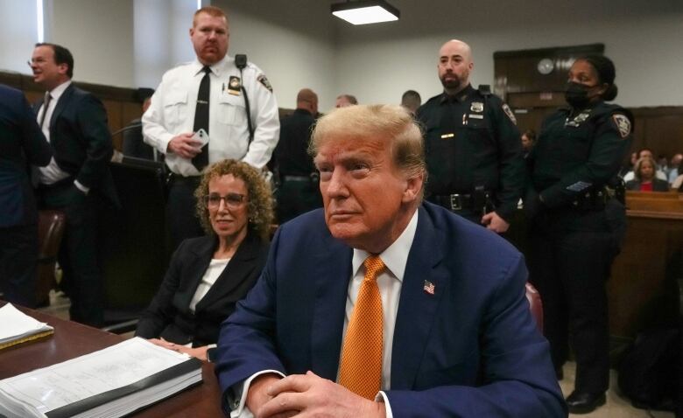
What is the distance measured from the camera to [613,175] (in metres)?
2.62

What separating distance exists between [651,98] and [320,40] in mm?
5806

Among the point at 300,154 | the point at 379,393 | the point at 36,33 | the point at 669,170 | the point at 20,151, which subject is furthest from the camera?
the point at 669,170

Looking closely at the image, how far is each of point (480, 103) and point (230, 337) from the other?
203cm

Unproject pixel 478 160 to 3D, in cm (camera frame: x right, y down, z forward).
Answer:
(68, -24, 280)

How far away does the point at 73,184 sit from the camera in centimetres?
330

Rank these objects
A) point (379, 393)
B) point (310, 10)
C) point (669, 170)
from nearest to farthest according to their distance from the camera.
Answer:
point (379, 393), point (669, 170), point (310, 10)

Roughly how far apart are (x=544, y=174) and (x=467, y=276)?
189 centimetres

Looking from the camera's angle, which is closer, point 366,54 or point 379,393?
point 379,393

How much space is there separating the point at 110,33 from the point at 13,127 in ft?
13.9

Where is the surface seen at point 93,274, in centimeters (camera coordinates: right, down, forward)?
(-147, 39, 337)

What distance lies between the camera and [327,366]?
1.17 m

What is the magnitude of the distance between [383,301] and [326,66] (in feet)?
33.9

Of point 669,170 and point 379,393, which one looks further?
point 669,170

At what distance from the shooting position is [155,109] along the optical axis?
9.38ft

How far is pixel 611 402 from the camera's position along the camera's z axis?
2.79m

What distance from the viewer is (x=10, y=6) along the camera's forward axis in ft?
18.8

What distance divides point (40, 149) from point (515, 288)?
265 cm

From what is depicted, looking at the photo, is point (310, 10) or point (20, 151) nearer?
point (20, 151)

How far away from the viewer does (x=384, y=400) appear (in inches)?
37.8

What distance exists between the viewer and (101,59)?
21.4 feet

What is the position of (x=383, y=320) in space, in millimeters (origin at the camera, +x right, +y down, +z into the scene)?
(86, 225, 1145)

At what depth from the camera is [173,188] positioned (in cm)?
276
